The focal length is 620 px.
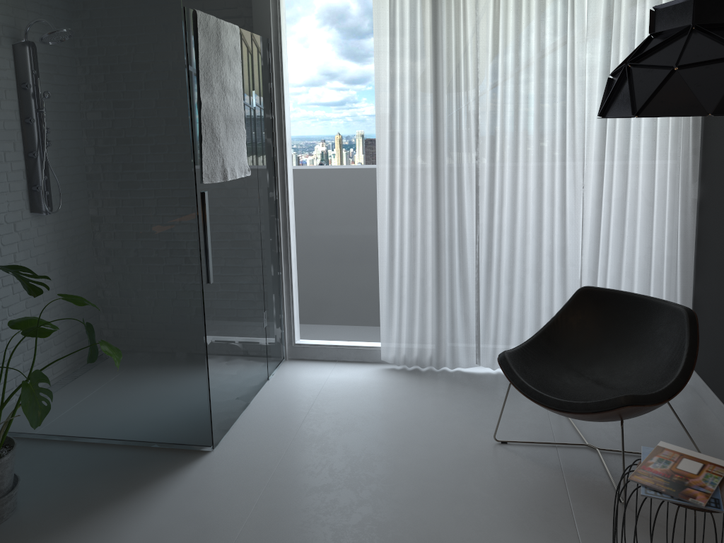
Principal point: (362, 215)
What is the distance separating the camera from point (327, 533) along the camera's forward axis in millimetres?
2424

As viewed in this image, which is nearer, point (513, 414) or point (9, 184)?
point (9, 184)

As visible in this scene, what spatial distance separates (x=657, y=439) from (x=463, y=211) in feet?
5.19

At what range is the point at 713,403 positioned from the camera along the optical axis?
3.29 meters

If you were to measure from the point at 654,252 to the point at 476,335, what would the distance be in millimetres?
1159

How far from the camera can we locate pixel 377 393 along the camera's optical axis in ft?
12.0

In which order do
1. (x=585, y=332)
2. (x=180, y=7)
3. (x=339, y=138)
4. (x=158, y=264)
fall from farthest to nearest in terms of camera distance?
(x=339, y=138) → (x=585, y=332) → (x=158, y=264) → (x=180, y=7)

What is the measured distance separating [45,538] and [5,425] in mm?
499

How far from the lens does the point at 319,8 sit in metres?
3.89

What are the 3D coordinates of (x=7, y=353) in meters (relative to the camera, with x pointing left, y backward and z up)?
(1.81, -3.19, -0.71)

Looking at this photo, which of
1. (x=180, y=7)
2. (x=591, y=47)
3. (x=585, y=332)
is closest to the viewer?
(x=180, y=7)

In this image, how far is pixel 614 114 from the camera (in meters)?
1.78

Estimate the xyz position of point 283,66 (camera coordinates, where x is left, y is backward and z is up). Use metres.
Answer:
(0.50, -3.94, 0.94)

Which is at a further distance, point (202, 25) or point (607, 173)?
point (607, 173)

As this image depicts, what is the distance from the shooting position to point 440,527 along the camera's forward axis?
2.44 m

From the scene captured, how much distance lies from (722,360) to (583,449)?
0.90m

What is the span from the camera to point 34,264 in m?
3.08

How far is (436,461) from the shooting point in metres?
2.91

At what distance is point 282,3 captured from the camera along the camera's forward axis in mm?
3925

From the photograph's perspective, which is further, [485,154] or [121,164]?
[485,154]

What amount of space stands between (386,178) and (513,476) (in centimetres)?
185

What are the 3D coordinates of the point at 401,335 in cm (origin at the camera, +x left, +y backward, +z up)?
(-25, -398, -76)

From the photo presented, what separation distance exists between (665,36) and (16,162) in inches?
111
